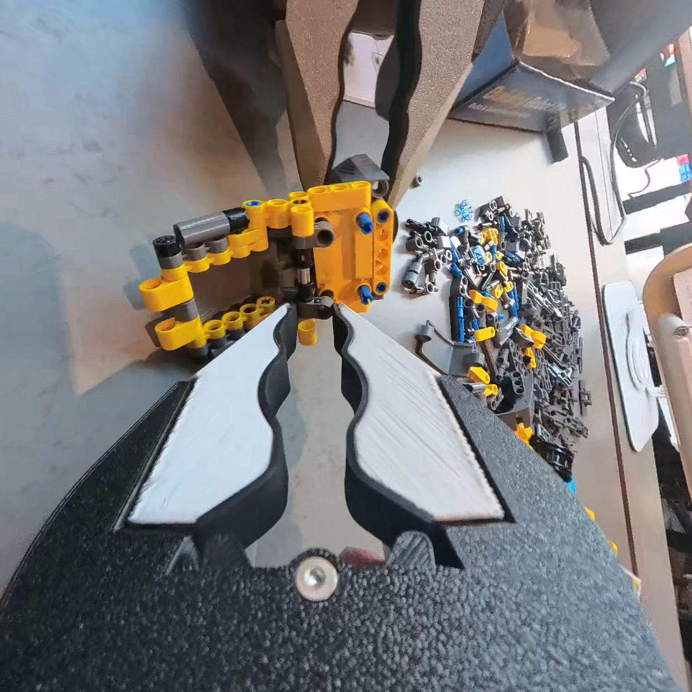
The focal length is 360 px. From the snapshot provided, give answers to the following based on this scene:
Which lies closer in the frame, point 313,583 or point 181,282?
point 313,583

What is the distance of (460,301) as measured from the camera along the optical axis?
0.861ft

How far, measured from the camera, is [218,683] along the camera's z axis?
0.134 ft

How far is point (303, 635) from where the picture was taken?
0.046 m

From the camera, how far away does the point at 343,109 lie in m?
0.212

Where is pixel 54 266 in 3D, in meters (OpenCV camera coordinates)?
(-0.095, -0.026, 0.110)

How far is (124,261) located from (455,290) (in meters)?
0.206

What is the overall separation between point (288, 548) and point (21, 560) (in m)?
0.093

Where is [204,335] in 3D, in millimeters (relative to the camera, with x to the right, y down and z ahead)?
(-52, -4, 128)

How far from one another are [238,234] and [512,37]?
26.7 centimetres

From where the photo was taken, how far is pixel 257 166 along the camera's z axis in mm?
168

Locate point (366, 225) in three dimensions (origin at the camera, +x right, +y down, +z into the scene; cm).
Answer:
(0.7, -4.6, 14.0)

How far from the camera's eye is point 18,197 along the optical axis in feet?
0.348

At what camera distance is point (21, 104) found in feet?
0.358

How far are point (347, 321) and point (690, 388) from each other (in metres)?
0.458

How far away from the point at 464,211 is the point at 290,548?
0.836 feet

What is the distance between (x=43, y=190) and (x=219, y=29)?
0.115 m

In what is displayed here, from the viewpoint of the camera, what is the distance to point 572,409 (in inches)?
15.35

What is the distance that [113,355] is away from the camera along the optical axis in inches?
4.68

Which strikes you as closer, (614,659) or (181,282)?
(614,659)
